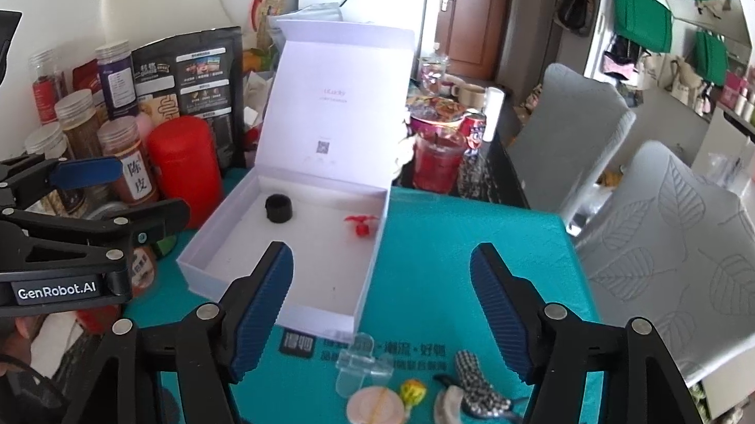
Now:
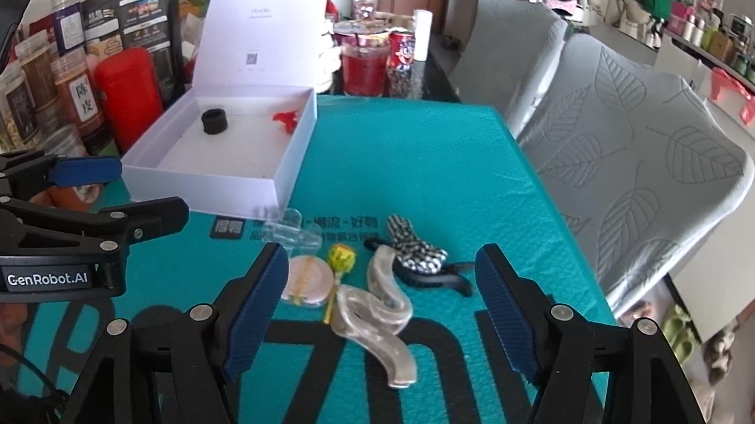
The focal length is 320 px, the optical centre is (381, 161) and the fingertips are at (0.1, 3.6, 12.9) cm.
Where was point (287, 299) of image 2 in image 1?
out of view
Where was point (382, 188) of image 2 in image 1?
[451, 313]
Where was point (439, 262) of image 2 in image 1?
[503, 411]
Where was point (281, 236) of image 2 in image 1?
[356, 367]
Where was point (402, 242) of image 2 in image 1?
[471, 386]
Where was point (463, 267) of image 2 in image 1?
[517, 402]
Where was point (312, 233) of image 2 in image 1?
[384, 363]
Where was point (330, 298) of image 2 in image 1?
out of view
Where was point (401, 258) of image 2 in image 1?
[470, 402]
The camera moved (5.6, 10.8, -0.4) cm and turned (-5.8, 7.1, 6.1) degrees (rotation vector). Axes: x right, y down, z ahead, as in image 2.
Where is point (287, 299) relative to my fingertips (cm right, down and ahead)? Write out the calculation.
Same point in image 1: out of view, so can't triangulate
Depth ≈ 24.5 cm
Right of the camera ≈ -7.9 cm
Down from the camera ≈ 11.7 cm
Offset = (right, down, depth) − fingertips = (-7.9, 11.7, 24.5) − (0.1, 3.6, 12.9) = (-8.0, 8.1, 11.6) cm
Between the fingers? no
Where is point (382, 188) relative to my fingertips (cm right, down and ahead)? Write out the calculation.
Same point in image 1: (451, 313)
Lens distortion: too large to triangulate
Depth ≈ 38.1 cm
Right of the camera = (x − centre x) × depth ÷ focal length = (382 − 381) × 38.1 ÷ 320 = 0.1 cm
Down from the camera = (y − centre y) × depth ÷ focal length = (188 − 161) × 38.1 ÷ 320 = 3.2 cm
Offset = (right, down, depth) − fingertips = (0.1, 3.2, 38.1) − (0.1, 3.6, 12.9) = (0.0, -0.4, 25.2) cm
Between the fingers? no
